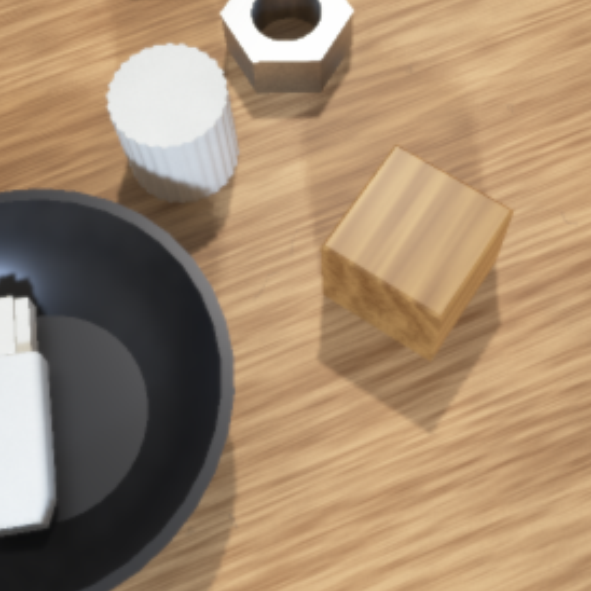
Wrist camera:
### Where along the depth axis is the block near column 413, row 251, counting from the camera? Measure in mm.
238

### Compute the depth of the plug near column 14, row 421 in camera coordinates. Measure in mm.
243

### Find the distance between the nut near column 287, row 3 and the camera. Measure in mm.
295

### Which has more distance from the camera: the spot at pixel column 78, row 108 or the spot at pixel column 479, row 210?
spot at pixel column 78, row 108

### camera to the cap near column 175, row 121 distance pls
Measure in mm.
254

### In three-dimensional space, how far apart are the nut near column 287, row 3 and the bowl near column 106, row 402? Measure in mm.
126

### How far does the bowl near column 106, row 402 lie from the point of view of this shot? Measure in mm.
258

### Judge whether the spot at pixel column 26, row 300 lies more than 100 millimeters away from the camera.
yes

